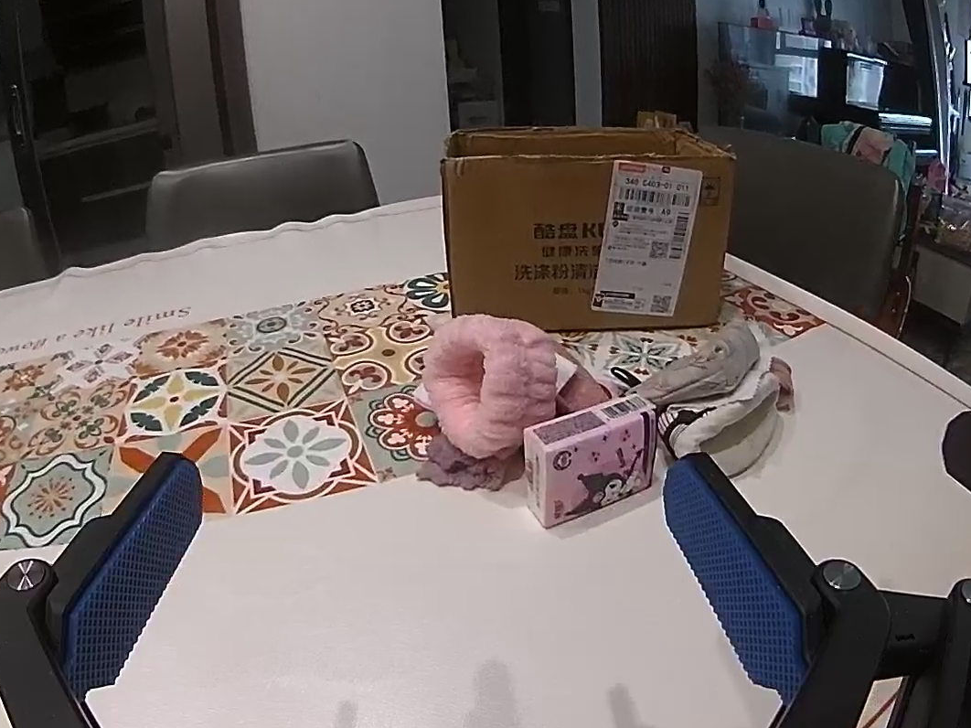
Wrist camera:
- If the fluffy pink cloth at x=503, y=358 rested centered on top of the brown cardboard box at x=523, y=193, would it hide the brown cardboard box at x=523, y=193 from a camera looking straight down?
= no
- Would you advise leaving a smaller empty area for the fluffy pink cloth at x=503, y=358 than for the brown cardboard box at x=523, y=193 on a desk?
= yes
